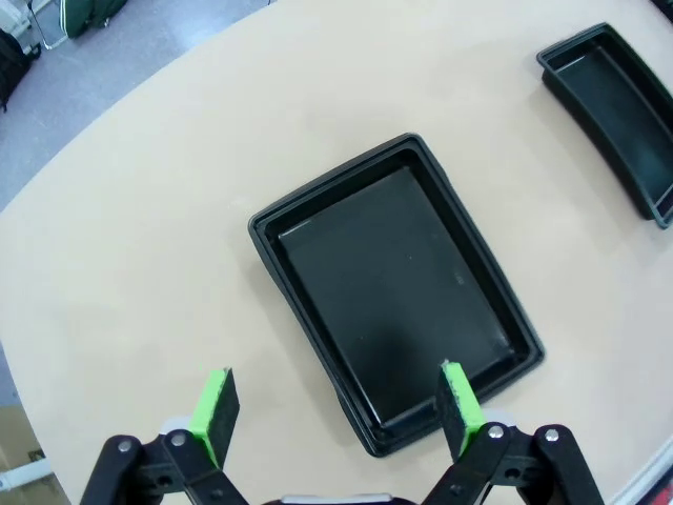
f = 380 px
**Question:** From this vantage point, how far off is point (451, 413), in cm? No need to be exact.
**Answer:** Looks like 12 cm.

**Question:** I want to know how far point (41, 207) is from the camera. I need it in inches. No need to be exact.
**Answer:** Somewhere near 12 in.

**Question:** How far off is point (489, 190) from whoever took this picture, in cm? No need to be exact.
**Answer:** Roughly 28 cm from the viewpoint.

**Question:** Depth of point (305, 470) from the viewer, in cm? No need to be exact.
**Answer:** That's 26 cm.

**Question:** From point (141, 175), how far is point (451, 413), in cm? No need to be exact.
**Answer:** My estimate is 31 cm.

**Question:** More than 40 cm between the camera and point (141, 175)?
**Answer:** No

